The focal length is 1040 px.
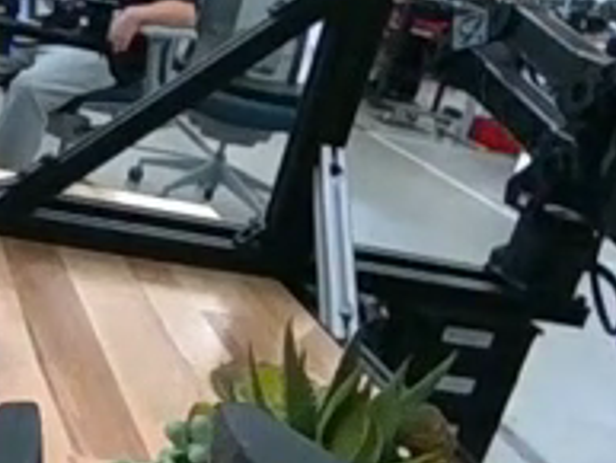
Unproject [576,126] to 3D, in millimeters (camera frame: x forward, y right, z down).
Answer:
(912, 206, -83)

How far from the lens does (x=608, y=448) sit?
10.716ft

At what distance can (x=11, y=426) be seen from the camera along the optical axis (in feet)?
0.313

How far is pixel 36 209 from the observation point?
0.764 m

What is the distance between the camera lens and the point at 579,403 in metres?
3.570

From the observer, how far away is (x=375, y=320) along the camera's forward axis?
889mm

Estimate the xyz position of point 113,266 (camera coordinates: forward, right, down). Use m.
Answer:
(0.752, -0.143, 0.026)

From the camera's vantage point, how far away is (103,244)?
781 millimetres

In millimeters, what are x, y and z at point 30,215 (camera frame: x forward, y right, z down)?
(754, -207, -13)

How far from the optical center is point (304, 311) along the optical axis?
79.3 cm

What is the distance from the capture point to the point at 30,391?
1.716 ft

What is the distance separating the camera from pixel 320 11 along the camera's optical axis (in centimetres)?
78.3
